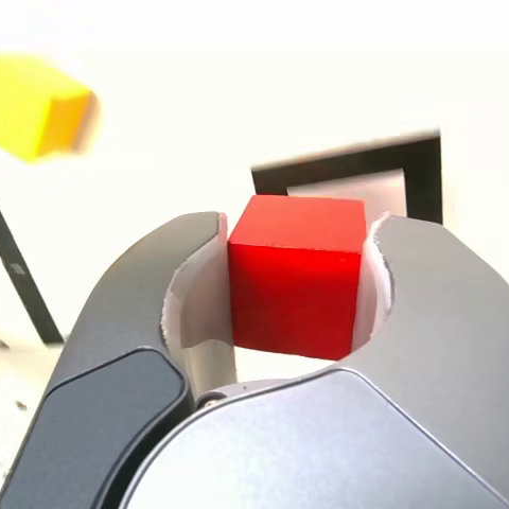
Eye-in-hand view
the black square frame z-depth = 21.1 centimeters
